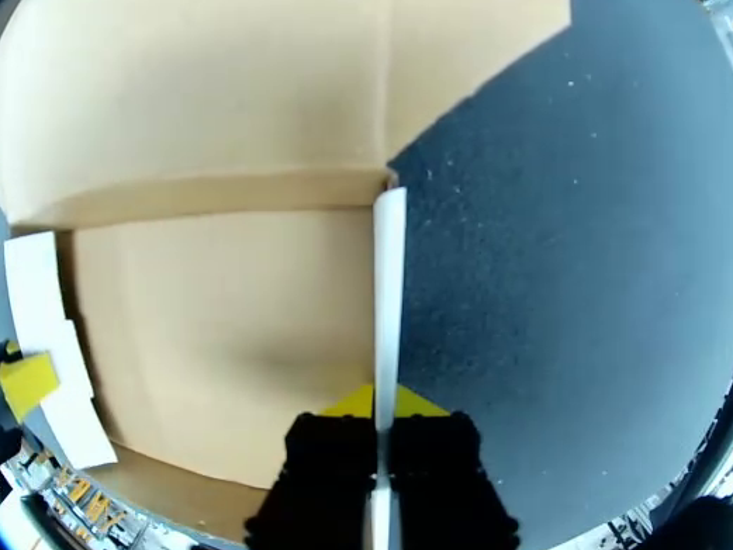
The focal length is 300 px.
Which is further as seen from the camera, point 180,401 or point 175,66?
point 180,401

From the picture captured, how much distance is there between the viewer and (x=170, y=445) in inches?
4.22

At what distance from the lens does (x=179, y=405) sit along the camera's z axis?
0.336 feet

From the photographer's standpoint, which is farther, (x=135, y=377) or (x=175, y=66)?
(x=135, y=377)

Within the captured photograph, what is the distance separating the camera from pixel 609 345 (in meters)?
0.102

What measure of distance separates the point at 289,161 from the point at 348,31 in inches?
2.05

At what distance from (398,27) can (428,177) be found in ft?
0.188

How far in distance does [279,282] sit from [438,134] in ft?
0.236

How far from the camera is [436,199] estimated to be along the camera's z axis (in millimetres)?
93

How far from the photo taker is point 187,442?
10.6cm

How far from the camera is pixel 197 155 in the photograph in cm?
8.3

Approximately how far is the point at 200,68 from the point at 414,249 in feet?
0.349

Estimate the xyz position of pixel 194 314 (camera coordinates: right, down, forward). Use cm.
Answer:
(-6.3, 1.5, 9.5)

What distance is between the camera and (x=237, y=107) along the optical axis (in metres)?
0.080

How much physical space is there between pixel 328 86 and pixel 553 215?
92 millimetres

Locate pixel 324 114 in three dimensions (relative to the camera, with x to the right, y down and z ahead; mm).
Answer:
(-14, -50, 81)

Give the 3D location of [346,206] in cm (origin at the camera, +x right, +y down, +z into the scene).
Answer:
(-0.6, -2.1, 8.9)

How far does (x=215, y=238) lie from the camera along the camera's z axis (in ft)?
0.296

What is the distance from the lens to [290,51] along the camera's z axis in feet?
0.253

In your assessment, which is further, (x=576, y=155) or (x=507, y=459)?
(x=507, y=459)

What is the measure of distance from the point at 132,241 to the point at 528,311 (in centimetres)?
15.7
